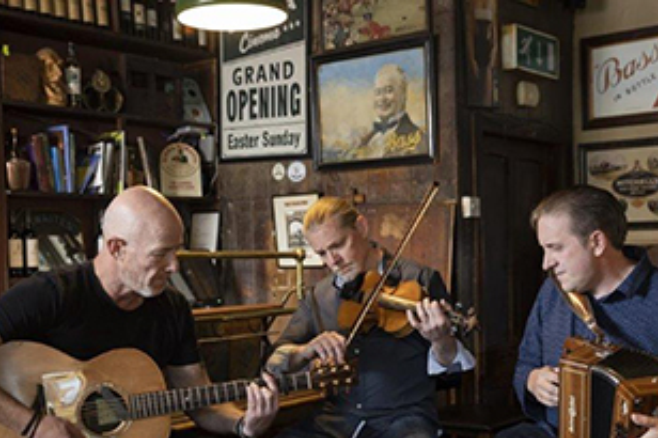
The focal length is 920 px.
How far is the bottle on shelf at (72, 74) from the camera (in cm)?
459.8
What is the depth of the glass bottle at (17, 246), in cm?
440.2
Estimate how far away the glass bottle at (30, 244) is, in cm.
446.1
